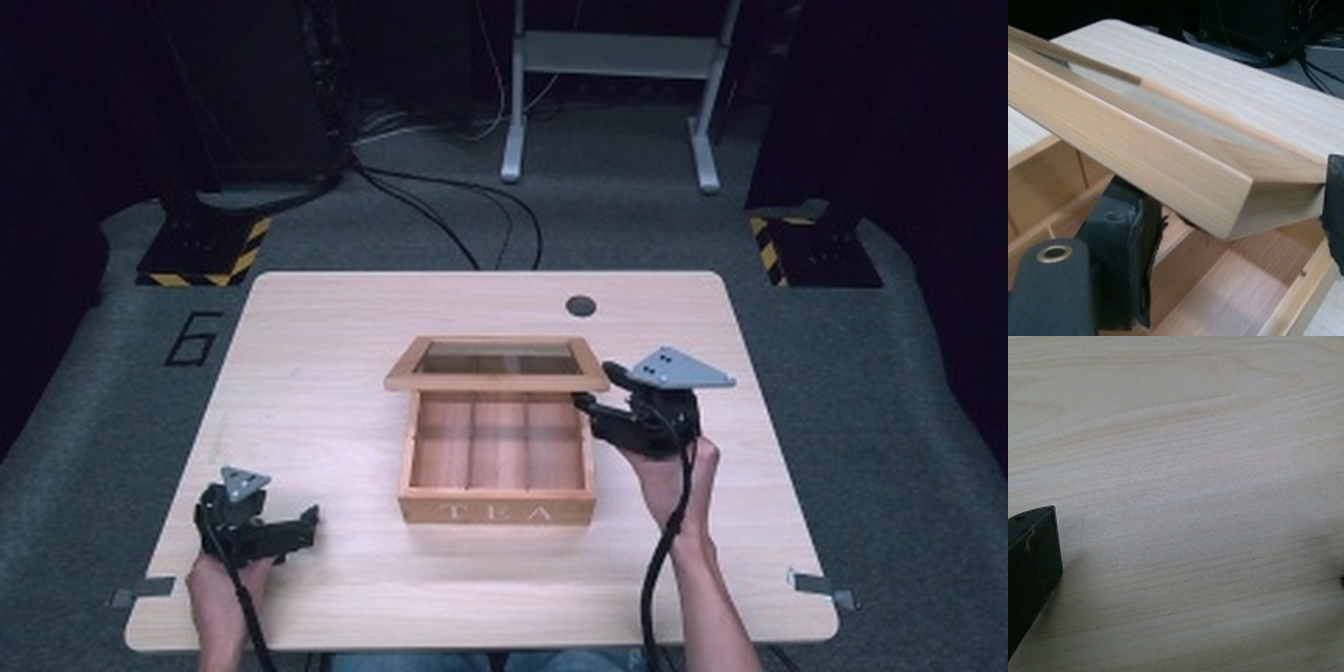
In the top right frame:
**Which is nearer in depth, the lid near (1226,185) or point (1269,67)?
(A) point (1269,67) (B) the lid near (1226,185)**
(B) the lid near (1226,185)

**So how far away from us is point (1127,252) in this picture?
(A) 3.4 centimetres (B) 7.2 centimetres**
(B) 7.2 centimetres

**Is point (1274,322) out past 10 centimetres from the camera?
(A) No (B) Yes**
(B) Yes

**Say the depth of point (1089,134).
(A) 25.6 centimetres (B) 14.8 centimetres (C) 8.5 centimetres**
(C) 8.5 centimetres

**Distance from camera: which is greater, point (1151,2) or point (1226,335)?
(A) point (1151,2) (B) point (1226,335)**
(A) point (1151,2)

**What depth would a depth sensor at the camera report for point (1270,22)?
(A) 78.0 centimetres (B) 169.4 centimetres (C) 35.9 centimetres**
(B) 169.4 centimetres

